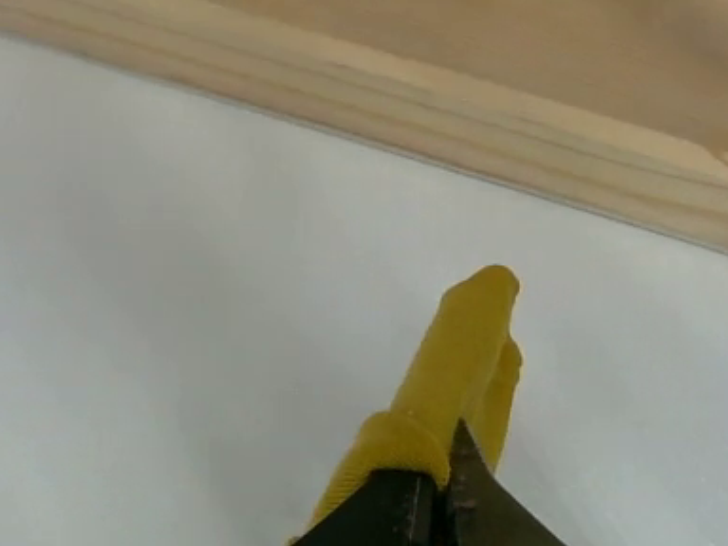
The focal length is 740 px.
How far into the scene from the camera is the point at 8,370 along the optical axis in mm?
339

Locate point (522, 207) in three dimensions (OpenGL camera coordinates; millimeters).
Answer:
(83, 34, -384)

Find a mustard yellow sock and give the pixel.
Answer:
[459, 361]

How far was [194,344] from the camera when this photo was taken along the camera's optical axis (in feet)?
1.131

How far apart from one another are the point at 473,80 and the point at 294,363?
157 millimetres

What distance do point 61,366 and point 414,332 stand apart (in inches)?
6.25

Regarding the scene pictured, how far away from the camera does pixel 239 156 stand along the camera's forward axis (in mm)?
398

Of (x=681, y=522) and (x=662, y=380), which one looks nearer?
(x=681, y=522)

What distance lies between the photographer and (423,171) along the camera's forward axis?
0.394 meters

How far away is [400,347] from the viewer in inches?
13.52

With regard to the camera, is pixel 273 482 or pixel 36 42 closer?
pixel 273 482

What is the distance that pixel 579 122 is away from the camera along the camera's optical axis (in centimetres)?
34.5

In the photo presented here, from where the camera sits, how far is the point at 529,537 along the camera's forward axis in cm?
8.5

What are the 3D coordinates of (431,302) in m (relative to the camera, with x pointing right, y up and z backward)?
(0.033, -0.014, -0.355)

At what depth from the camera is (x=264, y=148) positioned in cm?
40.1

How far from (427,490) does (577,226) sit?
0.979 ft

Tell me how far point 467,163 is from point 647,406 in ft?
0.499

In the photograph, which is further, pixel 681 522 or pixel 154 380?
pixel 154 380
